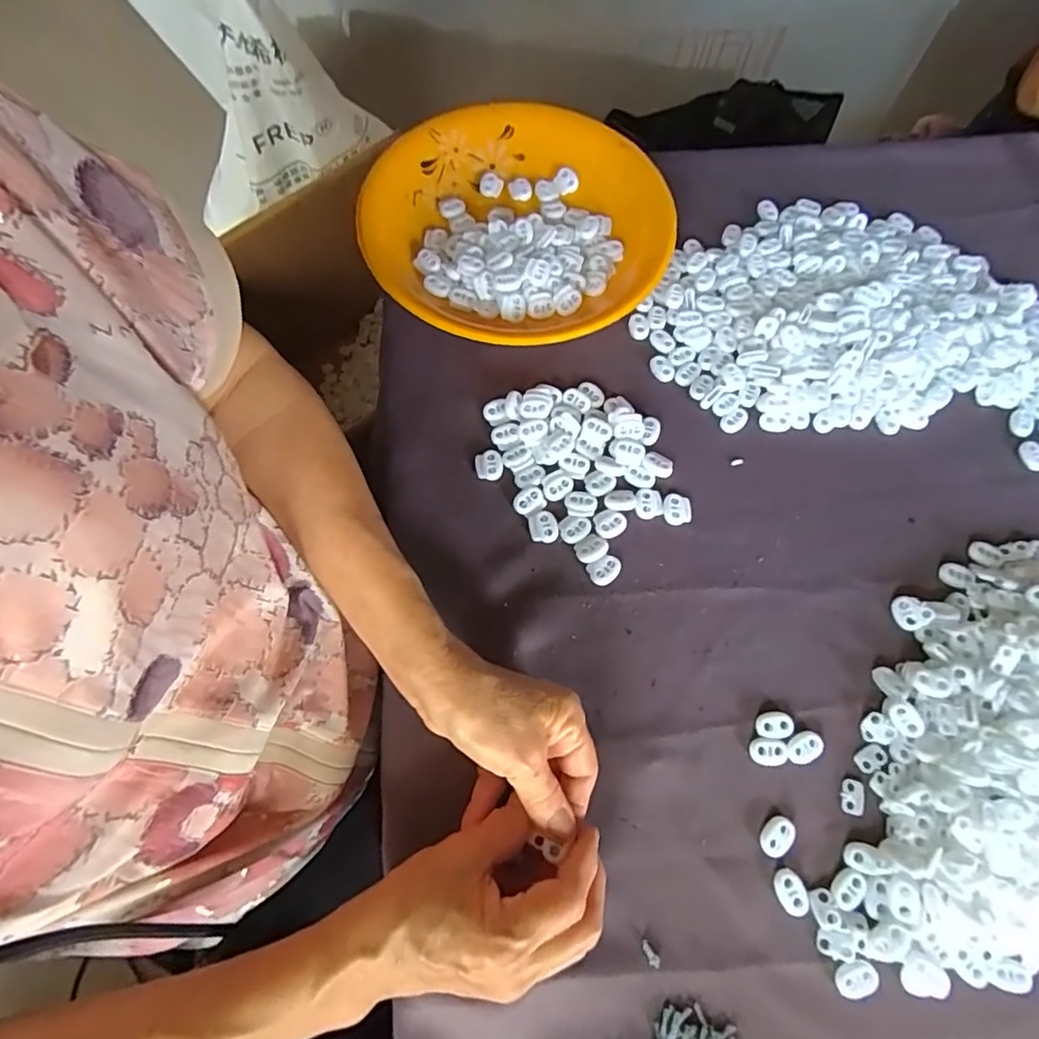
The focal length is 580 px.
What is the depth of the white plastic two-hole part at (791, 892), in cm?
32.4
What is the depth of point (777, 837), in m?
0.331
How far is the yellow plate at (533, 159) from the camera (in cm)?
46.4
